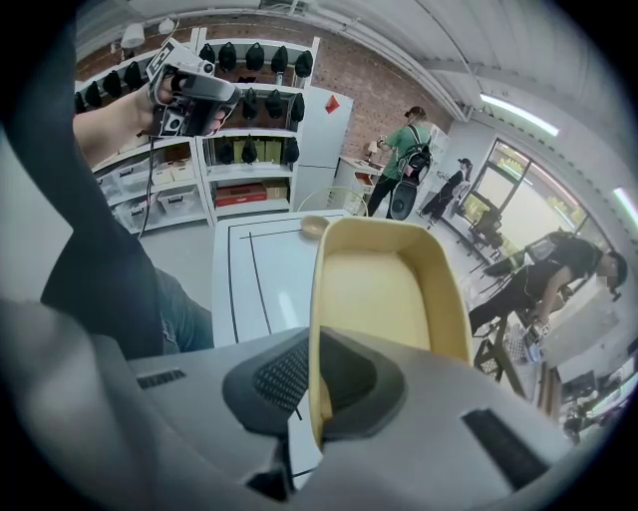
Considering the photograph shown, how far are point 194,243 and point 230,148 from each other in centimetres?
104.1

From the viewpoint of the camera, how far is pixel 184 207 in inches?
52.45

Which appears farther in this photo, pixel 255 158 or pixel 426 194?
pixel 426 194

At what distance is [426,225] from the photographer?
269.4 centimetres

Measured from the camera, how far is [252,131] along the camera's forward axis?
1.100 meters

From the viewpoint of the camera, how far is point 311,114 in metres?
1.178

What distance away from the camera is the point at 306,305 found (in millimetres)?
370

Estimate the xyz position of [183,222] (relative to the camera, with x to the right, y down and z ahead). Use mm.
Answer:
(-1558, -360, 1381)

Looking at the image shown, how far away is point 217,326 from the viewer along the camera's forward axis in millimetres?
282

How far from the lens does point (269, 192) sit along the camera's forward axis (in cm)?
180.2

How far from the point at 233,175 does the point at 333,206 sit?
1.625 metres

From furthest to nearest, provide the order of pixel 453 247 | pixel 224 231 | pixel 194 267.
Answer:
pixel 453 247, pixel 194 267, pixel 224 231

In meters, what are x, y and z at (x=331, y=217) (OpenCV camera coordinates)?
(0.059, -0.166, 0.678)

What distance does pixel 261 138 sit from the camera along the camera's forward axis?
4.628 feet

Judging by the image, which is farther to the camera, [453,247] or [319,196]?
[453,247]

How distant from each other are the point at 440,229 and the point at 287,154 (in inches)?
133.31

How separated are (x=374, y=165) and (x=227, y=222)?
8.033 ft
